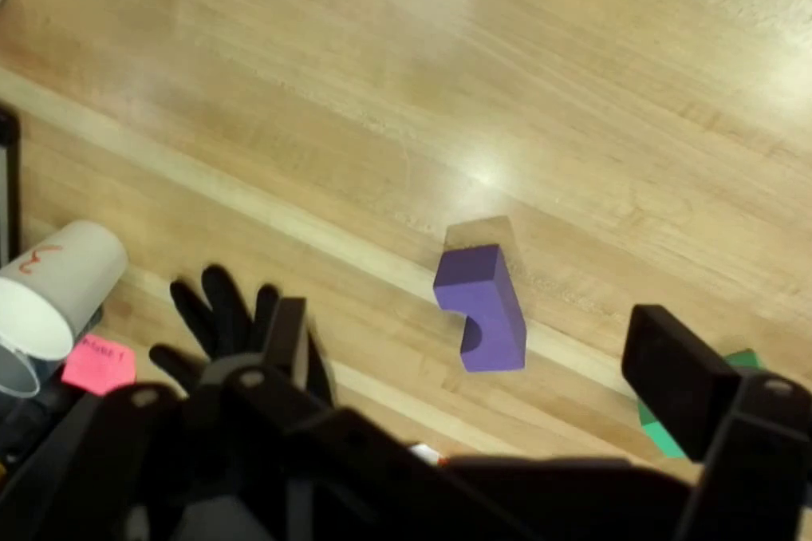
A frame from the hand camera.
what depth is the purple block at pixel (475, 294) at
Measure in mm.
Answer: 348
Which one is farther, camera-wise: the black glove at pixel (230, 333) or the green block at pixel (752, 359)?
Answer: black glove
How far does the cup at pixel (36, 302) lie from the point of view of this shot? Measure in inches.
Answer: 16.1
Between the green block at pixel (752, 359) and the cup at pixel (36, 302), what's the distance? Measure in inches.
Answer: 18.6
